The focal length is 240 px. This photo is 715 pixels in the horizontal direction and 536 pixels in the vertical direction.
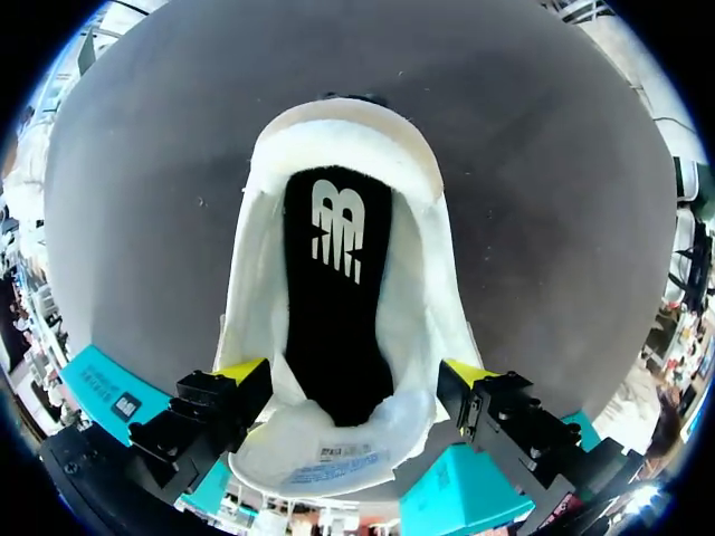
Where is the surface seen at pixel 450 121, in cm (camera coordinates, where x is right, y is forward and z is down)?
(7.1, 13.9, -11.3)

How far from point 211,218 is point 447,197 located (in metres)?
0.189

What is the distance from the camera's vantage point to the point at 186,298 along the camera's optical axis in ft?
0.640

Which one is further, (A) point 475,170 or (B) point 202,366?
(B) point 202,366

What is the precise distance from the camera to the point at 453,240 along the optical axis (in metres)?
0.168

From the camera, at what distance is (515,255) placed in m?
0.169

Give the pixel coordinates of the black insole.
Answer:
(334, 303)

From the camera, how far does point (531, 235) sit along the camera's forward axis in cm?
16.2

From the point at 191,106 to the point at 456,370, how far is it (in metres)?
0.274

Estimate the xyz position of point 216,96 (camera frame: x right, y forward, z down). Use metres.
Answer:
(-0.119, 0.133, -0.152)

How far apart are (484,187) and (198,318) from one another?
0.288 meters

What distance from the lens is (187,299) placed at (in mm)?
196

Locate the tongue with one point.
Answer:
[317,453]

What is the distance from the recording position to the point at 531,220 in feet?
0.520

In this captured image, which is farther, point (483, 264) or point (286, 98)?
point (483, 264)

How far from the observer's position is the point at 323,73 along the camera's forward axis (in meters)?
0.129

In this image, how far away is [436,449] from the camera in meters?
0.263

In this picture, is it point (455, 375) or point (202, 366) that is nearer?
point (455, 375)

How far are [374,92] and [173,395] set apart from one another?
1.527 feet
